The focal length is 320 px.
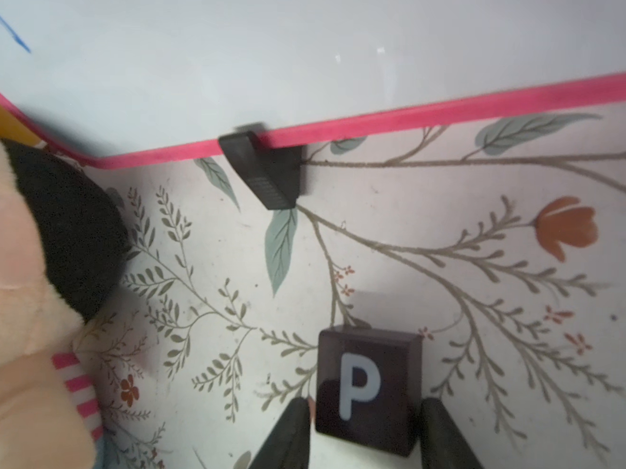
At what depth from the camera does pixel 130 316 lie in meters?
0.185

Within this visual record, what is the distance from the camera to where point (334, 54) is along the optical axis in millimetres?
81

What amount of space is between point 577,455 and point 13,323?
0.194 meters

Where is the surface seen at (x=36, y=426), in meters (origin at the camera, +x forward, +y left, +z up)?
(0.134, 0.099, -0.066)

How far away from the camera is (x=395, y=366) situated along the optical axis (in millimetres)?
87

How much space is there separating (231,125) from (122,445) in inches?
6.39

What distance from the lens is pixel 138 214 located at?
19.1 centimetres

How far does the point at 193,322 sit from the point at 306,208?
0.251ft

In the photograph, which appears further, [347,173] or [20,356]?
[20,356]

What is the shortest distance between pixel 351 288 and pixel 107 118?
0.113m

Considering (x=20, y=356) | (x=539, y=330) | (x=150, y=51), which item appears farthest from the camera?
(x=20, y=356)

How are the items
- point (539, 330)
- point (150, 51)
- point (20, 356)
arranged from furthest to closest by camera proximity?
point (20, 356) > point (150, 51) > point (539, 330)

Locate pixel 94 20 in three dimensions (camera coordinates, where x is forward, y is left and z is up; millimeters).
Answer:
(104, 61, 58)

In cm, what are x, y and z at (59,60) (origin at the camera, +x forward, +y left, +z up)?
(12.4, 8.4, 5.5)

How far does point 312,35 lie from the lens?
8.0 cm

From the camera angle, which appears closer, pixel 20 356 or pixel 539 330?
pixel 539 330

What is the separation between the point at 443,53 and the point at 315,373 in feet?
0.340

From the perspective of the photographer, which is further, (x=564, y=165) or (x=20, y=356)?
(x=20, y=356)

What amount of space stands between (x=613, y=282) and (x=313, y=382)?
9.9cm

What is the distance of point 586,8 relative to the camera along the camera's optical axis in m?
0.053

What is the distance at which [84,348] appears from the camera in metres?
0.206

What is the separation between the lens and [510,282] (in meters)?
0.085

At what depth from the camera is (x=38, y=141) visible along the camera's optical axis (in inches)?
7.01
